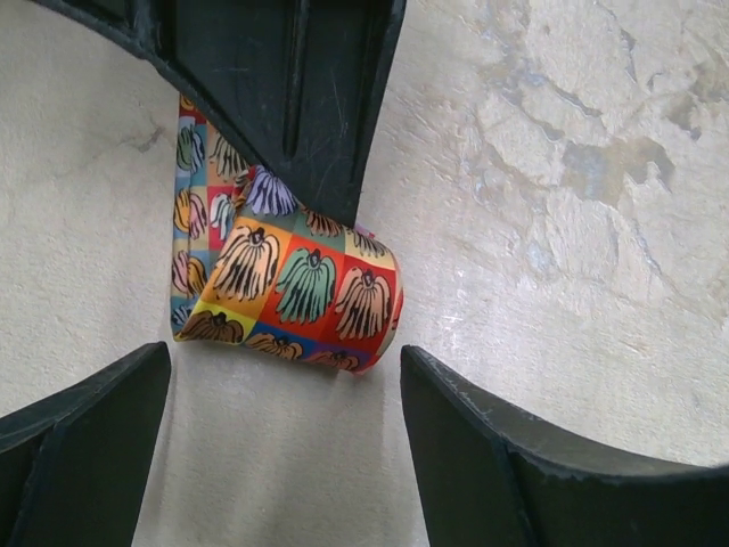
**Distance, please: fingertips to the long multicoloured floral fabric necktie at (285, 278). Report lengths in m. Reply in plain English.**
Distance from the fingertips to the long multicoloured floral fabric necktie: 0.030 meters.

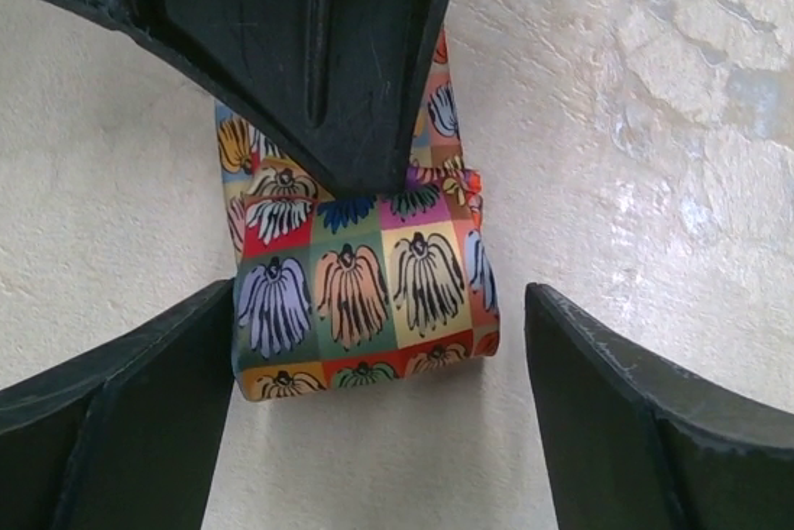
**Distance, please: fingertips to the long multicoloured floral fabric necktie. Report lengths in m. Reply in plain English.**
Distance from the fingertips to the long multicoloured floral fabric necktie: 0.018 meters.

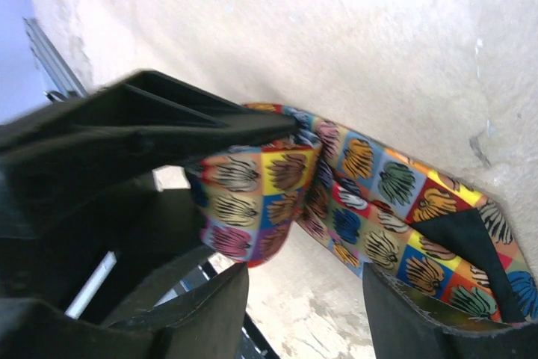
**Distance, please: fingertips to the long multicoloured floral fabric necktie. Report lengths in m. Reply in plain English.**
Distance from the fingertips to the long multicoloured floral fabric necktie: 0.045 meters.

